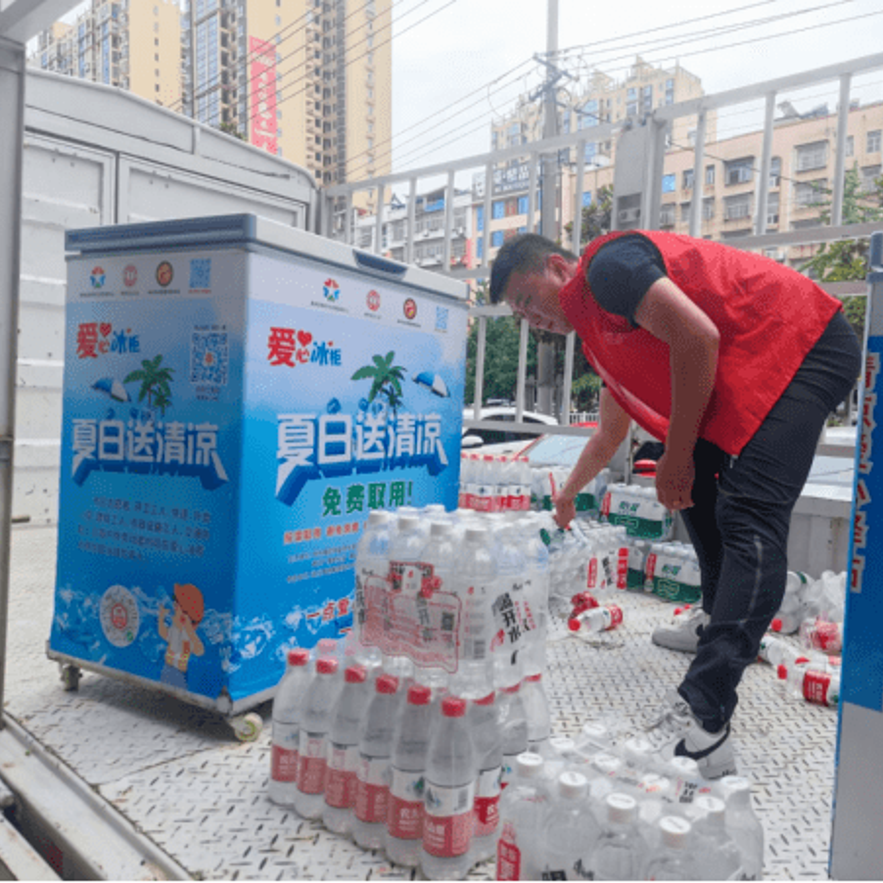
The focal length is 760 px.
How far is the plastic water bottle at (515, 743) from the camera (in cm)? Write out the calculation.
Edge pixels: (504, 687), (506, 786)
True size ≈ 22.1 cm
Size in the image = √((506 − 504)² + (786 − 687)²) = 99 px
Distance = focal length × true size / size in the image = 760 × 22.1 / 99 = 169.7 cm
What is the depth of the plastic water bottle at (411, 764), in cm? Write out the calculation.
Edge pixels: (417, 684), (400, 865)
True size ≈ 35.9 cm
Size in the image = √((417 − 400)² + (865 − 684)²) = 182 px
Distance = focal length × true size / size in the image = 760 × 35.9 / 182 = 149.9 cm
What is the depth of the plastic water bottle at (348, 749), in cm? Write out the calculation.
Edge pixels: (354, 663), (332, 831)
True size ≈ 36.1 cm
Size in the image = √((354 − 332)² + (831 − 663)²) = 169 px
Distance = focal length × true size / size in the image = 760 × 36.1 / 169 = 162.3 cm
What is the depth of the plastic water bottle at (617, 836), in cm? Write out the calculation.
Edge pixels: (617, 791), (617, 880)
True size ≈ 14.2 cm
Size in the image = 880 − 791 = 89 px
Distance = focal length × true size / size in the image = 760 × 14.2 / 89 = 121.3 cm
